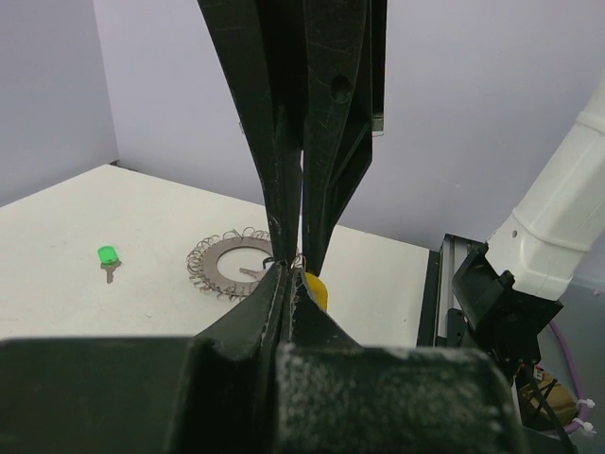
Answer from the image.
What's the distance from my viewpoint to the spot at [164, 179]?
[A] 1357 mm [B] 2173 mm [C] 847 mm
[C]
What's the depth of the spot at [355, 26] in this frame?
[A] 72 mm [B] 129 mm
[B]
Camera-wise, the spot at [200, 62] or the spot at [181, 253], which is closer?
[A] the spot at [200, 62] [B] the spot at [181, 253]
[B]
